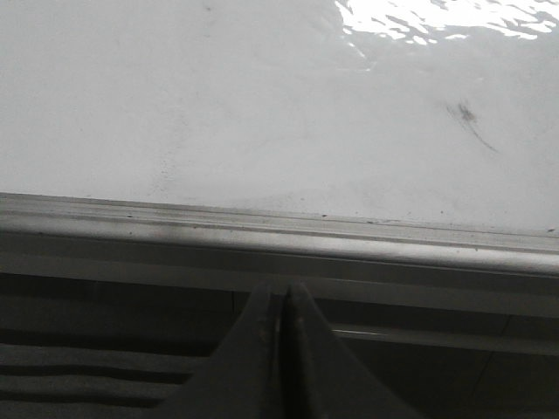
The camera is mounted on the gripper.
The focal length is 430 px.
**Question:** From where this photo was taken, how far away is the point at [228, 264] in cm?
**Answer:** 20.9 cm

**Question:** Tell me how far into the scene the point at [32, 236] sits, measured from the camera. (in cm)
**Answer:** 21.0 cm

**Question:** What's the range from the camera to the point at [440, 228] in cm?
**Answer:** 20.6 cm

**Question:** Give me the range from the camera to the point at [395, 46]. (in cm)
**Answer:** 21.5 cm

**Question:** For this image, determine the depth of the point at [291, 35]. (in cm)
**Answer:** 21.8 cm

